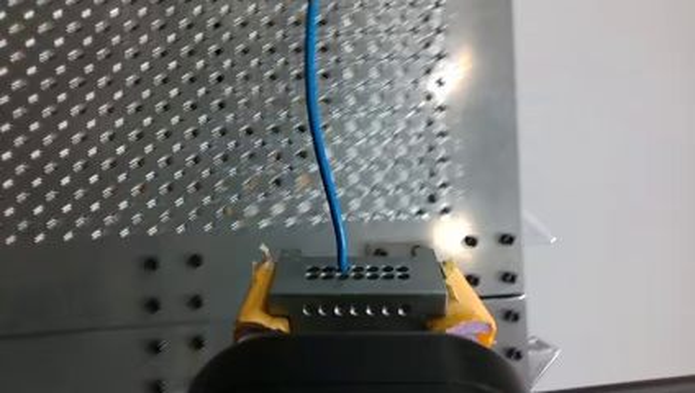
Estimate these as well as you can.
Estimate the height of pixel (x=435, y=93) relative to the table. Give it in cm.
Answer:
Its height is 1.6 centimetres.
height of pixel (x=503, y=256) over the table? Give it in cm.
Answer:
Its height is 1.8 centimetres.
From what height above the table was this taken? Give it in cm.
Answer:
It's 39.2 centimetres up.
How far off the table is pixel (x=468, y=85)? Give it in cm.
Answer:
It's 1.7 centimetres up.
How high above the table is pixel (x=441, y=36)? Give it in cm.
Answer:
It's 1.6 centimetres up.
